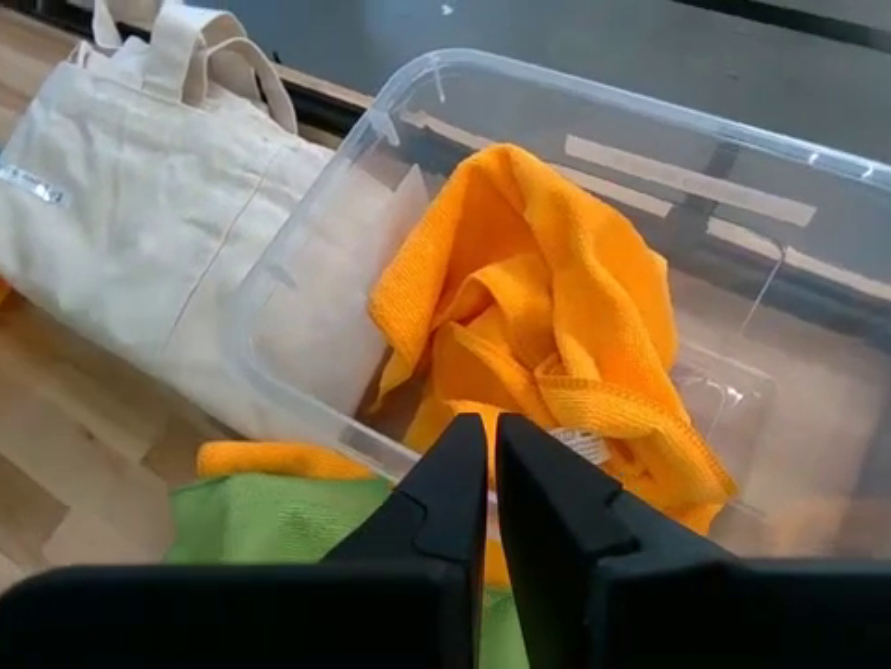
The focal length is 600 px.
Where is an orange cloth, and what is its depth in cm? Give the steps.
Position in the image: (520, 300)
Endpoints: (399, 253), (719, 465)
Size in pixels = √((719 − 399)² + (465 − 253)²) = 384 px
Real size ≈ 18.8 cm
Distance = focal length × real size ÷ size in pixels = 600 × 18.8 ÷ 384 = 29.4 cm
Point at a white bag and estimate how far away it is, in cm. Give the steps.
Position in the image: (149, 183)
Endpoints: (103, 344), (275, 70)
Size in pixels = √((275 − 103)² + (344 − 70)²) = 324 px
Real size ≈ 23.0 cm
Distance = focal length × real size ÷ size in pixels = 600 × 23.0 ÷ 324 = 42.6 cm
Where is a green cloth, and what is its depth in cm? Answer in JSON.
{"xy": [264, 519], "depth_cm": 28.0}
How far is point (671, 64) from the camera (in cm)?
158.3
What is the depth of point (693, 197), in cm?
27.5
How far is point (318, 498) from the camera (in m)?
0.294
